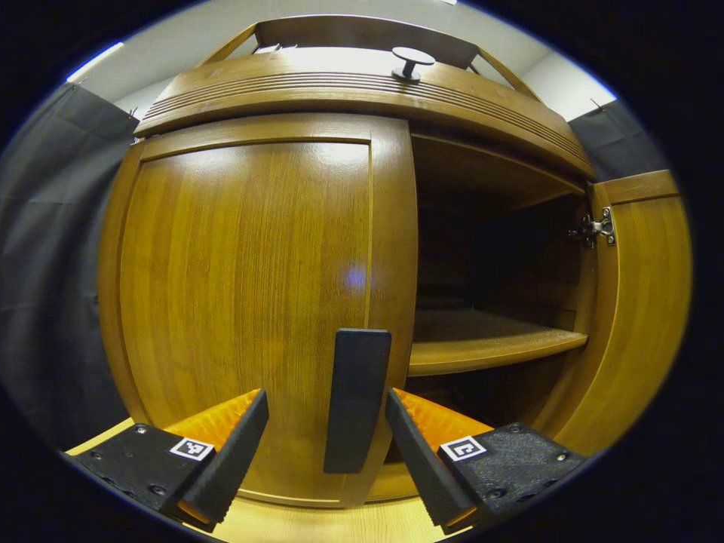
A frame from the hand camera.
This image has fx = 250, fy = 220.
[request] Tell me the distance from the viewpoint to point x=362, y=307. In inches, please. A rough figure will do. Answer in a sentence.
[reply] Relative to the camera, point x=362, y=307 sits at a depth of 6 inches.
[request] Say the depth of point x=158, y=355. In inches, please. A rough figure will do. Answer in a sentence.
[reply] The z-distance from the camera to point x=158, y=355 is 5 inches.
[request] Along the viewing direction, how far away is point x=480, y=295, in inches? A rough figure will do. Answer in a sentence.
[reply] The photo places point x=480, y=295 at a depth of 19 inches.
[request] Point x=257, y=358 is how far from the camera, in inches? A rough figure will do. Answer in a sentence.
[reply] In this image, the depth of point x=257, y=358 is roughly 6 inches.
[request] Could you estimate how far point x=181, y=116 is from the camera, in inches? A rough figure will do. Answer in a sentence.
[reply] From where the picture was taken, point x=181, y=116 is about 5 inches away.
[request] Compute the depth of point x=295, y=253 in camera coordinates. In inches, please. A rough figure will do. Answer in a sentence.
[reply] In this image, the depth of point x=295, y=253 is roughly 6 inches.
